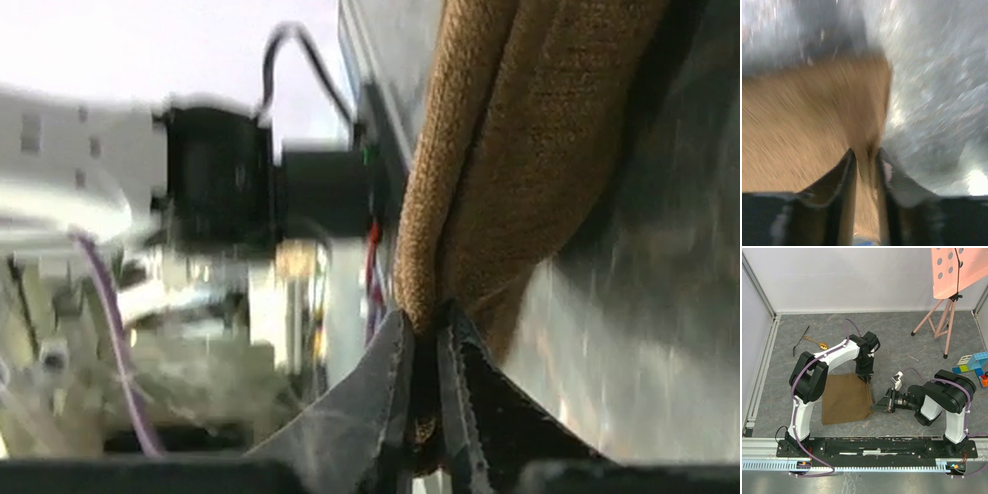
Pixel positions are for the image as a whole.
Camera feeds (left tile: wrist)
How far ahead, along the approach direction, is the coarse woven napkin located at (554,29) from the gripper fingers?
2.9 cm
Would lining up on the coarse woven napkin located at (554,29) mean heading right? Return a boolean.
True
